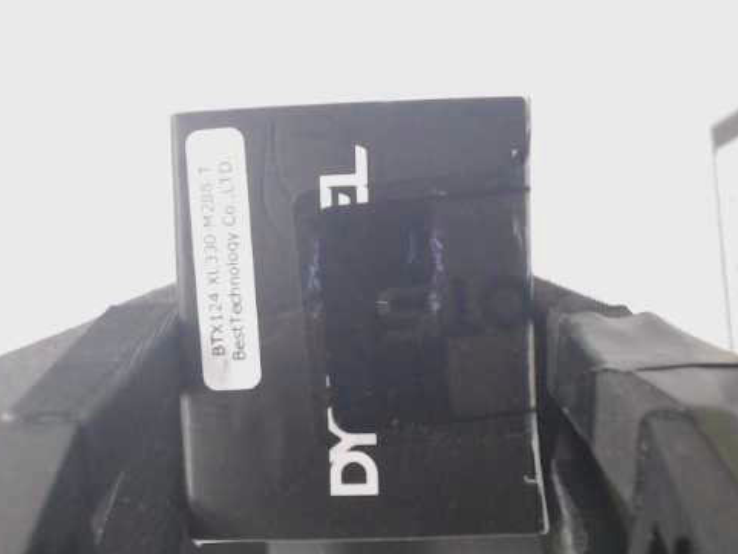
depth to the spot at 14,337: 212 millimetres
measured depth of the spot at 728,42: 210 millimetres
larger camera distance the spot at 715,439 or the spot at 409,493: The spot at 409,493
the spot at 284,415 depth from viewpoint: 129 millimetres
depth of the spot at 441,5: 212 millimetres
